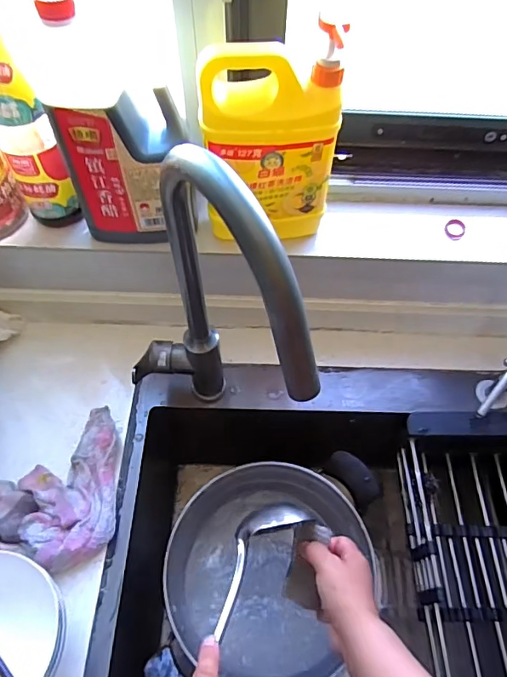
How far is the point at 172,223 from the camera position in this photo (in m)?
0.384

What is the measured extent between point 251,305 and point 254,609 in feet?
1.336

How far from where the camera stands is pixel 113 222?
56.5cm

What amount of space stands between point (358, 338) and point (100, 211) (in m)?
0.395

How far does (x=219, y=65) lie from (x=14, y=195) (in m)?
0.306

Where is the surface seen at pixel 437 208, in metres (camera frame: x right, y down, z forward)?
(0.255, -0.180, 0.649)

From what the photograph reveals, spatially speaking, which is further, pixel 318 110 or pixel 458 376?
pixel 458 376

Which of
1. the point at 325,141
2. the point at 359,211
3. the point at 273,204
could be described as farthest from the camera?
the point at 359,211

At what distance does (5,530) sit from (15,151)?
16.83 inches

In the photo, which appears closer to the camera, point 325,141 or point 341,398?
point 325,141

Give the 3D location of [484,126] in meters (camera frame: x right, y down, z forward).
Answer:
(0.312, -0.286, 0.630)

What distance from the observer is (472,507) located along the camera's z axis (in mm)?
646

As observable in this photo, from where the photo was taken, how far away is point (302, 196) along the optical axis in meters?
0.546

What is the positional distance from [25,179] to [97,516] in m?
0.387

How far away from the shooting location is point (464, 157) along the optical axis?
64.4 centimetres

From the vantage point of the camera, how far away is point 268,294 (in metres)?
0.280

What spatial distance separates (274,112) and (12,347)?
481 millimetres

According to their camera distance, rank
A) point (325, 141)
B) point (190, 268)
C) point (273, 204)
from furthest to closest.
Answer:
point (273, 204)
point (325, 141)
point (190, 268)

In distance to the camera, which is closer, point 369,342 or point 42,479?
point 42,479

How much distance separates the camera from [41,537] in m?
0.520

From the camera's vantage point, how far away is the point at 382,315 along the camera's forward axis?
2.270ft

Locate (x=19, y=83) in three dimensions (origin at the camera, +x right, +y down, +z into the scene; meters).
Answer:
(-0.230, -0.251, 0.467)

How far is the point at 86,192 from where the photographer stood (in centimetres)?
53.2
